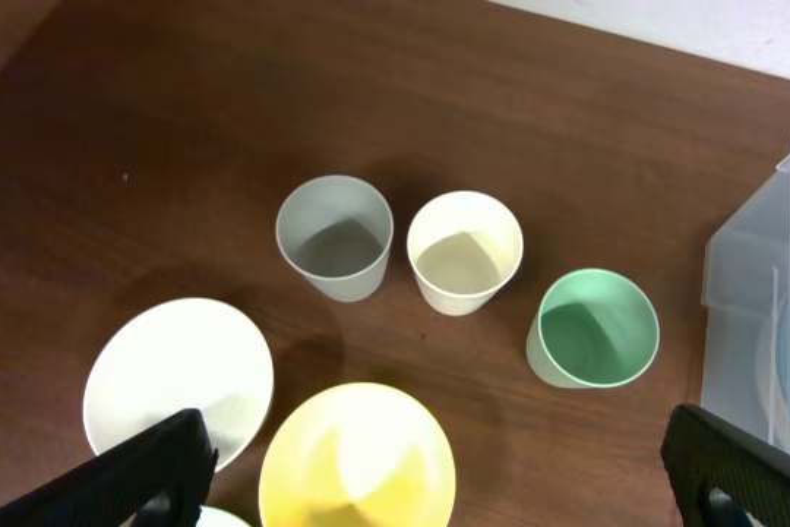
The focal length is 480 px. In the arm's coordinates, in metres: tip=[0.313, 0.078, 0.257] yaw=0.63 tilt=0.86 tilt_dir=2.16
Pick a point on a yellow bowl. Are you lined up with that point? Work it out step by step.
Yellow bowl: at (359, 463)
Where the gripper would land if lowered straight down: (423, 457)
Gap right in the image ≈ -0.045 m
Gap up in the image ≈ -0.004 m
Image right, in the arm's axes = (cos(yaw), sin(yaw)) = (cos(0.63), sin(0.63)) = (0.808, 0.589)
Image up, in the arm's axes = (-sin(yaw), cos(yaw)) = (-0.589, 0.808)
Move = gap right × image right + gap up × image up = -0.045 × (0.808, 0.589) + (-0.004) × (-0.589, 0.808) = (-0.034, -0.030) m
Goal = tip + move = (0.313, 0.078) + (-0.034, -0.030) = (0.279, 0.048) m
Length of the move = √((-0.034)² + (-0.030)²) = 0.045 m
Lined up (within 0.02 m)? 0.045 ≥ 0.02, so no
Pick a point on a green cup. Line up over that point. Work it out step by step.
Green cup: at (593, 341)
Where the gripper would land if lowered straight down: (423, 457)
Gap right in the image ≈ 0.130 m
Gap up in the image ≈ 0.086 m
Image right, in the arm's axes = (cos(yaw), sin(yaw)) = (cos(0.63), sin(0.63)) = (0.808, 0.589)
Image up, in the arm's axes = (-sin(yaw), cos(yaw)) = (-0.589, 0.808)
Move = gap right × image right + gap up × image up = 0.130 × (0.808, 0.589) + 0.086 × (-0.589, 0.808) = (0.054, 0.146) m
Goal = tip + move = (0.313, 0.078) + (0.054, 0.146) = (0.367, 0.224) m
Length of the move = √(0.054² + 0.146²) = 0.156 m
Lined up before moving (within 0.02 m)? 0.156 ≥ 0.02, so no
